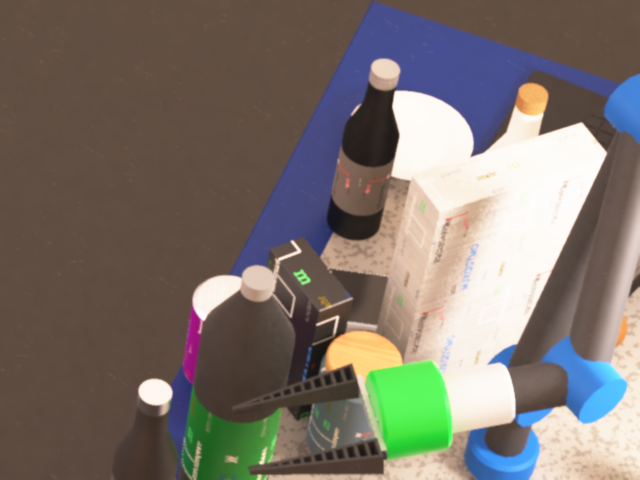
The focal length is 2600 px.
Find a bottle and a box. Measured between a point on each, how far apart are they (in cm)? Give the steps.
Bottle: pixel (366, 158), depth ≈ 276.2 cm
Box: pixel (483, 247), depth ≈ 257.4 cm
Difference across the image ≈ 14.6 cm
Depth difference = 276.2 − 257.4 = 18.8 cm
Distance = √(difference across the image² + depth difference²) = √(14.6² + 18.8²) = 23.8 cm
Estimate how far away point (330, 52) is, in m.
4.08
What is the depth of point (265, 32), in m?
4.09
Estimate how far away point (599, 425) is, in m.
2.72
